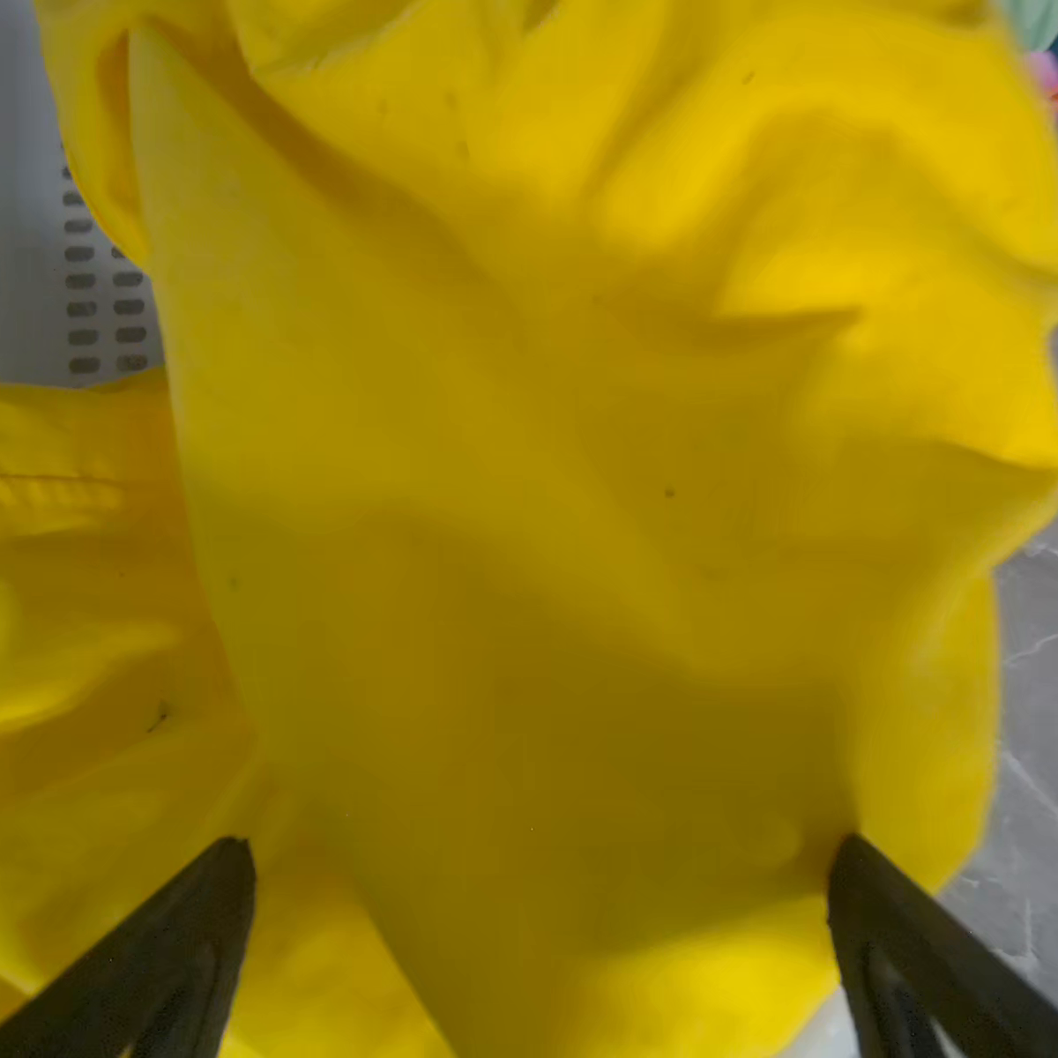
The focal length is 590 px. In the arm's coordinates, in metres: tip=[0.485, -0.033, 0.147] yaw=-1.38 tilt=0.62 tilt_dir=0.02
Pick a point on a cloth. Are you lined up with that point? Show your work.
Cloth: at (135, 570)
Where the gripper would land, going straight down: (497, 735)
Offset right in the picture ≈ -0.099 m
Offset up in the picture ≈ 0.052 m
Picture right, in the arm's axes = (cos(yaw), sin(yaw)) = (cos(-1.38), sin(-1.38)) = (0.190, -0.982)
Picture up, in the arm's axes = (-sin(yaw), cos(yaw)) = (0.982, 0.190)
Move = offset right × picture right + offset up × picture up = -0.099 × (0.190, -0.982) + 0.052 × (0.982, 0.190) = (0.032, 0.107) m
Goal = tip + move = (0.485, -0.033) + (0.032, 0.107) = (0.517, 0.074) m
Distance to move = √(0.032² + 0.107²) = 0.112 m
Lined up (within 0.02 m)? 0.112 ≥ 0.02, so no
